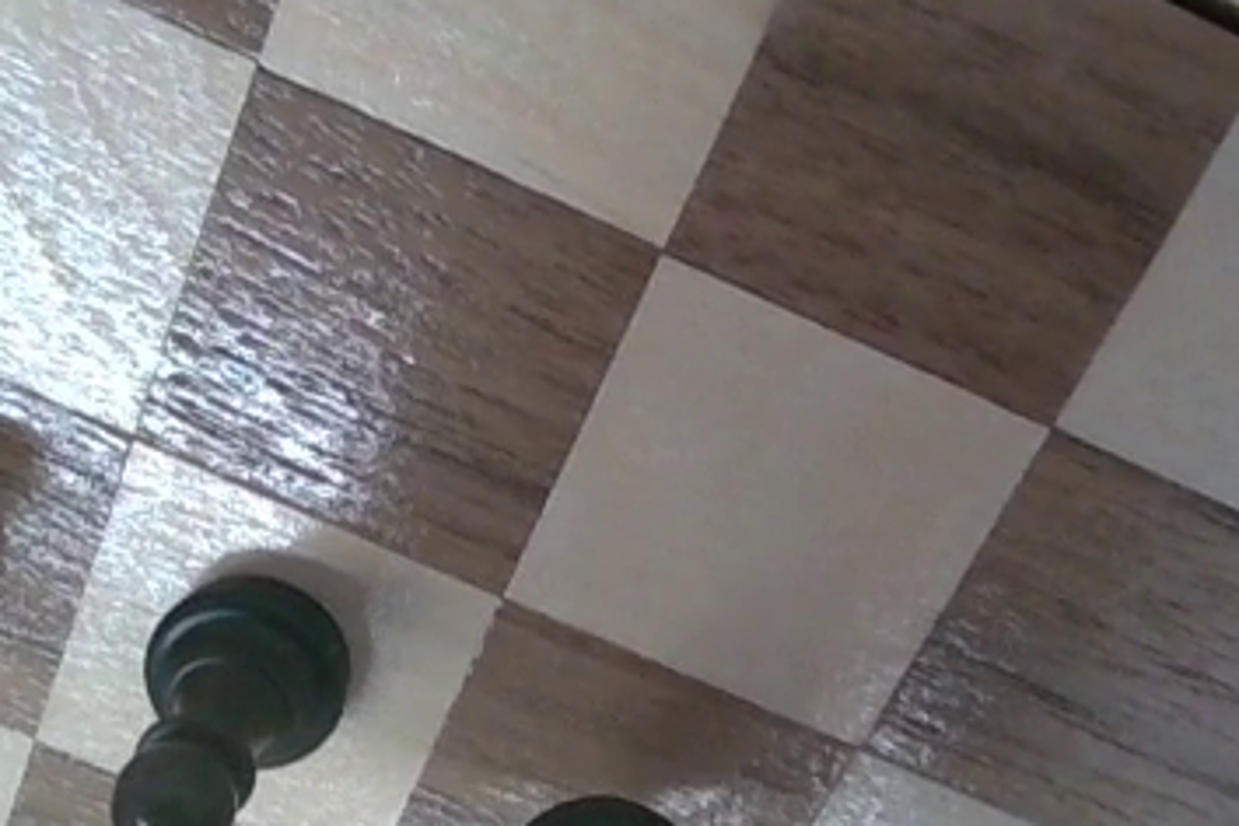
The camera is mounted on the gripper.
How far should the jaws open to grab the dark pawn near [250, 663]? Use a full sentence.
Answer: Edge to edge, the dark pawn near [250, 663] spans 0.5in.
